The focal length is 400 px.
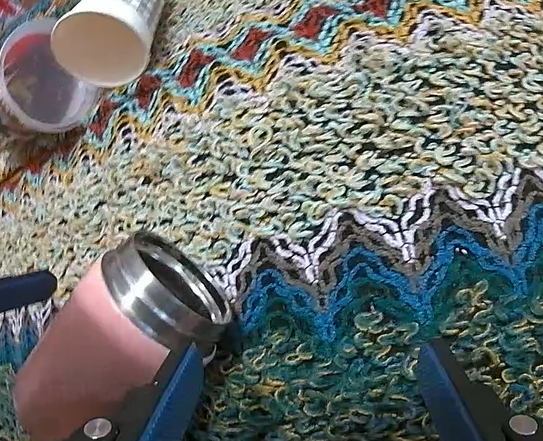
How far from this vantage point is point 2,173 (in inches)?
12.33

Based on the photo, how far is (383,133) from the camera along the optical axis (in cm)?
17.0

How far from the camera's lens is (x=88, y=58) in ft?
0.756

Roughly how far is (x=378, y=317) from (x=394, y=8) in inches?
6.36

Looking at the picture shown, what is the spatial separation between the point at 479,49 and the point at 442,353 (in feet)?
0.474

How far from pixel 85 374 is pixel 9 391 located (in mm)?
186

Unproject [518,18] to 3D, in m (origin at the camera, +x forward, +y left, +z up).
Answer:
(0.157, -0.123, 0.108)

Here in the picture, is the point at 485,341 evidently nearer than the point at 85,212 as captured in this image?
Yes

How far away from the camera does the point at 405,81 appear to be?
0.171m

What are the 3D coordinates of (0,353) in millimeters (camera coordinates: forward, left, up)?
(254, 223, -102)

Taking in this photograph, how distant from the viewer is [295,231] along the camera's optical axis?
17.1cm

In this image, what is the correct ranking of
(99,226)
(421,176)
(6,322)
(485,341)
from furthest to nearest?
(6,322) > (99,226) > (421,176) > (485,341)

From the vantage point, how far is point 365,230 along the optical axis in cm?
16.1

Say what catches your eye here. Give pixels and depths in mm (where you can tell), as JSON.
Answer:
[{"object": "small white paper cup", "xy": [112, 27], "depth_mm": 208}, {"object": "clear plastic tub", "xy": [36, 90]}, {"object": "colourful zigzag knitted cloth", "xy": [434, 124], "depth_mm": 160}]

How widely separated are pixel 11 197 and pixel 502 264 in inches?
14.21

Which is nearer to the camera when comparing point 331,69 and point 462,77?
point 462,77

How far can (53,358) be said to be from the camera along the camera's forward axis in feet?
0.450

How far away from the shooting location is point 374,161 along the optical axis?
6.51 inches
